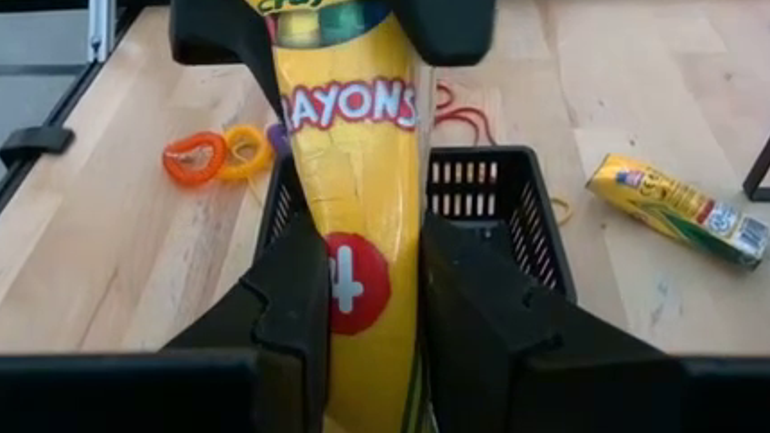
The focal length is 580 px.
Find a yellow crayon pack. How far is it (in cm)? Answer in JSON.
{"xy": [688, 214], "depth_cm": 33.1}
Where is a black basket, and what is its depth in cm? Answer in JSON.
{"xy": [489, 194], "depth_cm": 36.0}
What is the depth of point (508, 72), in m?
0.488
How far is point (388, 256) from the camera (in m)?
0.089
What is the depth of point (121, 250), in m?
0.392
